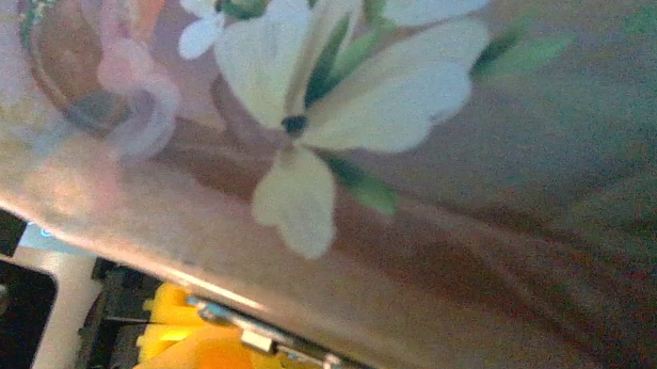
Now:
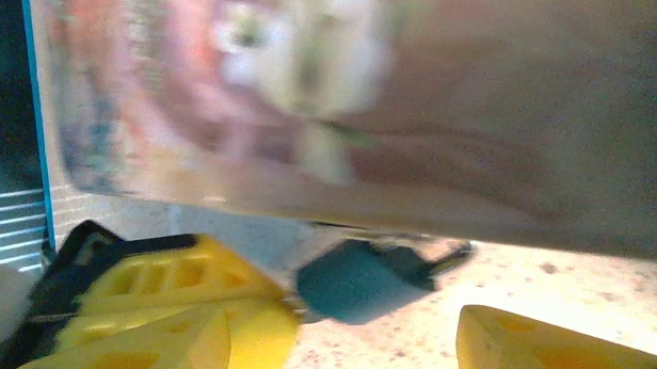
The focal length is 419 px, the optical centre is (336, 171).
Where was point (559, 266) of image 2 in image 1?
out of view
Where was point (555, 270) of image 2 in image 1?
out of view
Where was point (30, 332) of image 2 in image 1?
moved
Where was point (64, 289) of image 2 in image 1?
moved
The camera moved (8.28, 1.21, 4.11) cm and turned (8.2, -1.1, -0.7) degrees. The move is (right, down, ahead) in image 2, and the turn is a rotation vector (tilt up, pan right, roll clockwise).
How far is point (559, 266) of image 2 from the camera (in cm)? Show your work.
Match in image 1: out of view, so can't triangulate
Depth ≈ 11.8 cm
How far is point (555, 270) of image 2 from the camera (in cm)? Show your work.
Match in image 1: out of view, so can't triangulate
Depth ≈ 11.9 cm
